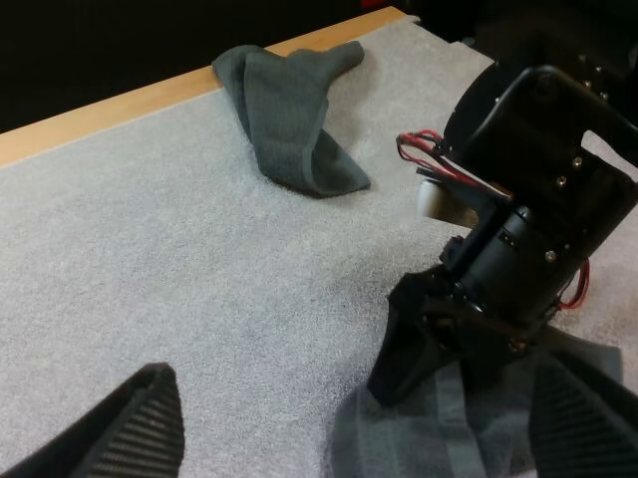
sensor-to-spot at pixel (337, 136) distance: 65 cm
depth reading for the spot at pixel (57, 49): 69 cm
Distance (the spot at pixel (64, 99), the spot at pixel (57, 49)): 6 cm
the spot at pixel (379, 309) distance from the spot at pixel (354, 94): 31 cm
